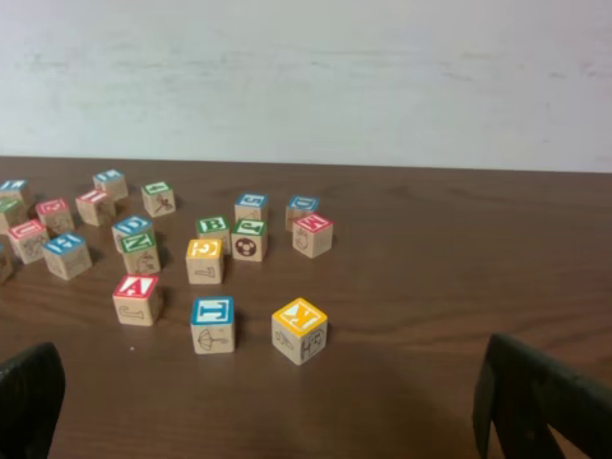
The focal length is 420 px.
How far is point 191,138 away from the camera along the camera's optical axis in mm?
606

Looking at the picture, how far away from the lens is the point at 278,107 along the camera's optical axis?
58.0cm

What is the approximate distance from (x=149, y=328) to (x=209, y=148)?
0.352 m

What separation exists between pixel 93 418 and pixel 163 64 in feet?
1.520

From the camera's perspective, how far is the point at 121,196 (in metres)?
0.507

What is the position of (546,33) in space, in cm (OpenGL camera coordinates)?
(29.3, 24.0, -53.4)

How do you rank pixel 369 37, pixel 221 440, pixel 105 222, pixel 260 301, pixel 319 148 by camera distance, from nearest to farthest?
pixel 221 440
pixel 260 301
pixel 105 222
pixel 369 37
pixel 319 148

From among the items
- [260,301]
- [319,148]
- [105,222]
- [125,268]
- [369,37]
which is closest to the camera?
[260,301]

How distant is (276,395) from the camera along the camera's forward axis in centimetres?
28.1

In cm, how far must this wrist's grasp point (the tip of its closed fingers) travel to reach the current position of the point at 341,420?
19.7

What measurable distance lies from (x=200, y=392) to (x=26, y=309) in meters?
0.185

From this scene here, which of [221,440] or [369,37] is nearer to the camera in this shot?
[221,440]

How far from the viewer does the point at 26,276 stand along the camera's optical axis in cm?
37.3

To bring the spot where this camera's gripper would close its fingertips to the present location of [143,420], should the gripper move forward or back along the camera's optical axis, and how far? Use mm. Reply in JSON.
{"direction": "forward", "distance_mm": 164}

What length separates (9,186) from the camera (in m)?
0.463

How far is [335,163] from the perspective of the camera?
622 millimetres

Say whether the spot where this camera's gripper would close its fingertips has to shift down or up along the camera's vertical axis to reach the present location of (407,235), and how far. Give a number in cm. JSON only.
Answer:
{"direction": "up", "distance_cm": 2.8}

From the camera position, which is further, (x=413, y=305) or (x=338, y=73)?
(x=338, y=73)

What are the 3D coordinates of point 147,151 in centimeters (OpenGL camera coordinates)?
(-24.6, 12.1, -61.8)

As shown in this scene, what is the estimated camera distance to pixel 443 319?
1.156 feet

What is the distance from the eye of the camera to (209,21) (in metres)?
0.524

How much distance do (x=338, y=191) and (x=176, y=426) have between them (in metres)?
0.361

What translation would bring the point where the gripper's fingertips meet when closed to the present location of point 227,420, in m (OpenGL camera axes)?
(-0.041, -0.088, -0.168)

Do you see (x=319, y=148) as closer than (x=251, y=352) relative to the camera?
No

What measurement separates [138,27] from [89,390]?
46.4cm

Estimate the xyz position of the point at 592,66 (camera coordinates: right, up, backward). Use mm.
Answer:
(358, 205, -553)

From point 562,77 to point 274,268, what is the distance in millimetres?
456
